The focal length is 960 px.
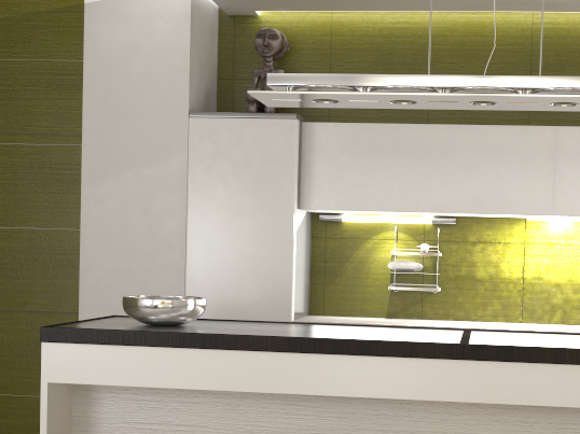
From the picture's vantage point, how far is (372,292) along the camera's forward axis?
5.01 m

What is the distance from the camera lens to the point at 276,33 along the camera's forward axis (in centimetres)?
498

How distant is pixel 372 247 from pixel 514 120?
99 centimetres

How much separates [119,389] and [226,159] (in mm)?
1495

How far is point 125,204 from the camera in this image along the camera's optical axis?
4804 mm

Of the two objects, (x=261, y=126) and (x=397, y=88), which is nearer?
(x=397, y=88)

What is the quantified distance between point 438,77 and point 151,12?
73.8 inches

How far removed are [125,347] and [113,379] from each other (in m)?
0.12

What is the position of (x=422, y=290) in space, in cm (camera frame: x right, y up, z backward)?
(68, -37, -484)

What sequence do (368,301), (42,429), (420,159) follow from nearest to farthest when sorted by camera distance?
(42,429) < (420,159) < (368,301)

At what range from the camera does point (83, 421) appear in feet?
11.8

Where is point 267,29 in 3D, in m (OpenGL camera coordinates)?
(-0.11, 0.95, -4.98)

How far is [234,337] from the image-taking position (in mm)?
3278

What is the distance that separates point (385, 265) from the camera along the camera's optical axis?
5.00 m

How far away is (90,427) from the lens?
11.8ft

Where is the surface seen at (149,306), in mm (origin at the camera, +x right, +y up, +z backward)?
(-510, -328, -3534)

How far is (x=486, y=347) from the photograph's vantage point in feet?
10.2

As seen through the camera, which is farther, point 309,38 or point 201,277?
point 309,38

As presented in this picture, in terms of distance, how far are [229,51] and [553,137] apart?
5.88ft

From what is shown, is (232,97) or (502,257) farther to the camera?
(232,97)

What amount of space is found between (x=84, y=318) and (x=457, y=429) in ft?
7.28

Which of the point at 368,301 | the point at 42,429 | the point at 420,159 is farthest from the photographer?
the point at 368,301

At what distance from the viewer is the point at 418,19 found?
198 inches
